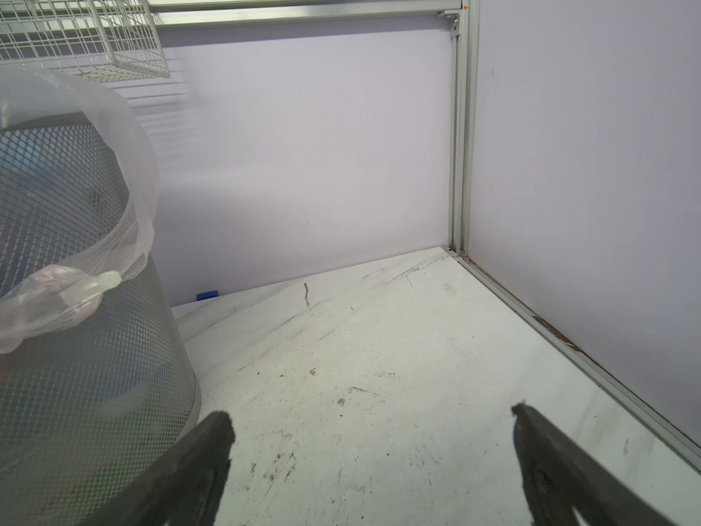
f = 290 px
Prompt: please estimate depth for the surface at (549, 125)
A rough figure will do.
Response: 363 millimeters

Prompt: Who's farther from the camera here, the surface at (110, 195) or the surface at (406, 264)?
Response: The surface at (406, 264)

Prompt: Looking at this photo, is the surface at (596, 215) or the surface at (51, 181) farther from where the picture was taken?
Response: The surface at (596, 215)

